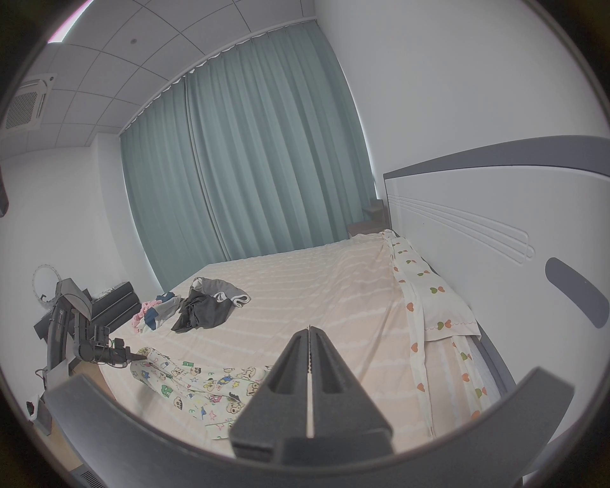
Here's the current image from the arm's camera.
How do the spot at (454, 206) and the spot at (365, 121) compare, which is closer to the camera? The spot at (454, 206), it seems.
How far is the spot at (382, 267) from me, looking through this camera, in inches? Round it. Somewhere near 24 in.
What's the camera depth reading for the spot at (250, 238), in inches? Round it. That's 69 in.
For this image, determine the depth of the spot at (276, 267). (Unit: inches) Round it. It's 46 in away.
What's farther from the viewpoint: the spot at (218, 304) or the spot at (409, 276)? The spot at (218, 304), by depth.
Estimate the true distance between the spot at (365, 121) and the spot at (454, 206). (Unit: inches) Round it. That's roughly 48 in.
